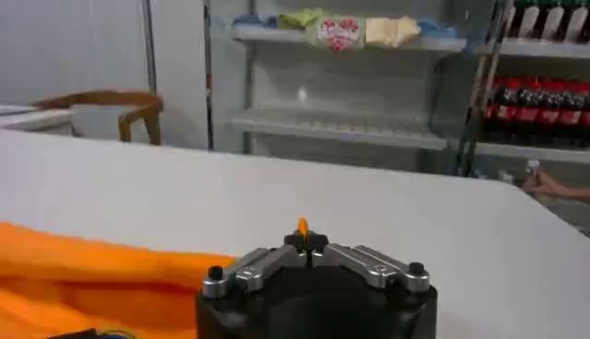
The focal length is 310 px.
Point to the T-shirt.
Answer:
(84, 275)

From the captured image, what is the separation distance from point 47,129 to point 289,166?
0.82 m

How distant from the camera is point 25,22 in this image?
1976mm

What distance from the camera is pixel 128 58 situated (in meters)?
1.91

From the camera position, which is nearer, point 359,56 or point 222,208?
point 222,208

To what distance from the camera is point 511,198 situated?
0.53 meters

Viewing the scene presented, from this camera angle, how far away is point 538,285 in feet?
1.03

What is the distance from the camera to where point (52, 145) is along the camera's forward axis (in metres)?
0.66

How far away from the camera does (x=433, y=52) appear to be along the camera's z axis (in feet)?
4.56

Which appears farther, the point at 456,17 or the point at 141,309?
the point at 456,17

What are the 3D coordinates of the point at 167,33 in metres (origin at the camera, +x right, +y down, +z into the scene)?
(-0.778, -0.838, 1.794)

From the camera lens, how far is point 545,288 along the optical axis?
311mm

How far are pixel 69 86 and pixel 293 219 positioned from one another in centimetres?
236.6

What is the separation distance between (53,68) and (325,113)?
190.8 centimetres

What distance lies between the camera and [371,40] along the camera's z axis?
3.604 ft

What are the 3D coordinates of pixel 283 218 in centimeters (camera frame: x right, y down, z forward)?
(-2.1, 5.9, 41.5)

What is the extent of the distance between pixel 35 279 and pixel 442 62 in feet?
4.96

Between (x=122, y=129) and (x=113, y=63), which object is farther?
(x=113, y=63)
